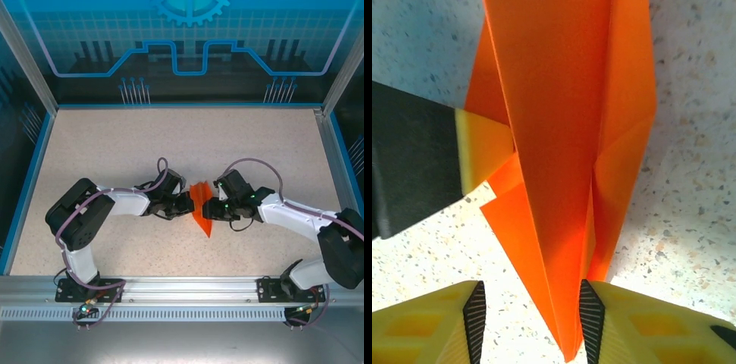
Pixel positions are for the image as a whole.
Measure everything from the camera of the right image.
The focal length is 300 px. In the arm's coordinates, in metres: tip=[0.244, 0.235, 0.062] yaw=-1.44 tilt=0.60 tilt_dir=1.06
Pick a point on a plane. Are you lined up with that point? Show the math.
Plane: at (565, 152)
Spot straight below the gripper: (570, 261)
Error right in the picture ≈ 0.000 m
Error up in the picture ≈ 0.043 m
Picture right, in the arm's axes = (cos(yaw), sin(yaw)) = (cos(-1.44), sin(-1.44)) = (0.130, -0.991)
Picture up, in the arm's axes = (-sin(yaw), cos(yaw)) = (0.991, 0.130)
Move = error right * picture right + error up * picture up = 0.000 * (0.130, -0.991) + 0.043 * (0.991, 0.130) = (0.043, 0.006) m
Goal = tip + move = (0.244, 0.235) + (0.043, 0.006) = (0.287, 0.241) m
Distance to move = sqrt(0.043^2 + 0.006^2) = 0.043 m
Lined up (within 0.02 m)? 0.043 >= 0.02, so no
